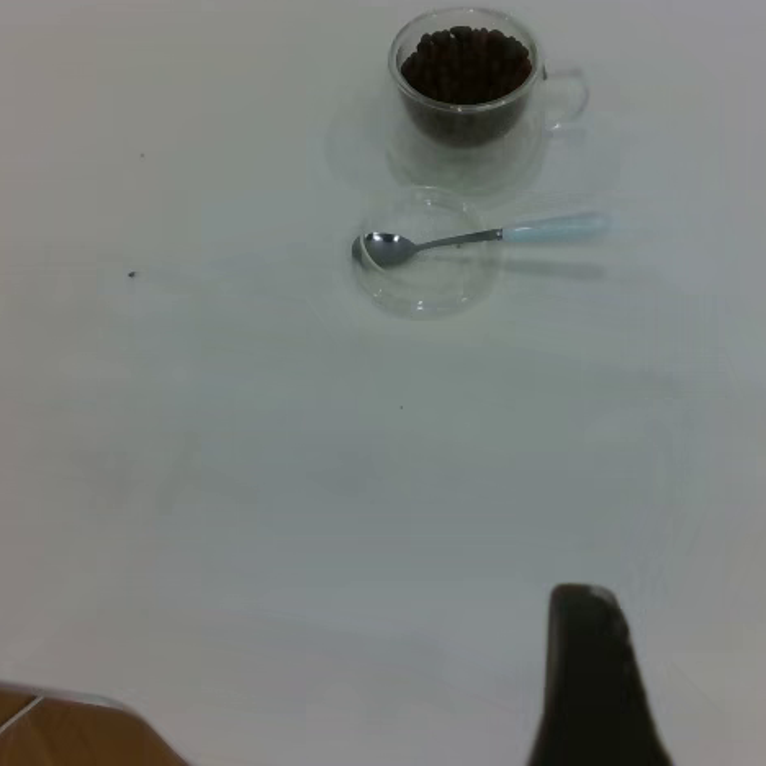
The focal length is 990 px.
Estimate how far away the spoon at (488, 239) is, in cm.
59.6
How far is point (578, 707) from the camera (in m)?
0.095
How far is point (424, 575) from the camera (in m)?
0.491
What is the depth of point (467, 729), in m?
0.452
